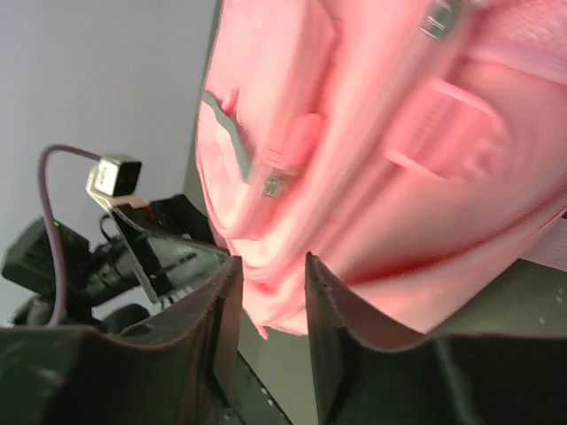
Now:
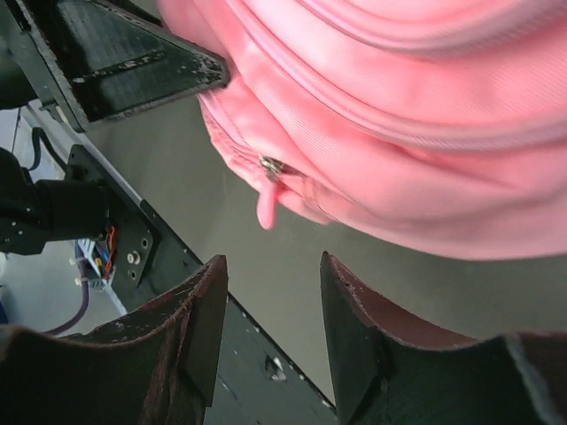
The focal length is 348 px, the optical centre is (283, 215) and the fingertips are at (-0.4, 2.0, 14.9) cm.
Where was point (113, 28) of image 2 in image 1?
[173, 246]
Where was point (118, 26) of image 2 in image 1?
[175, 245]
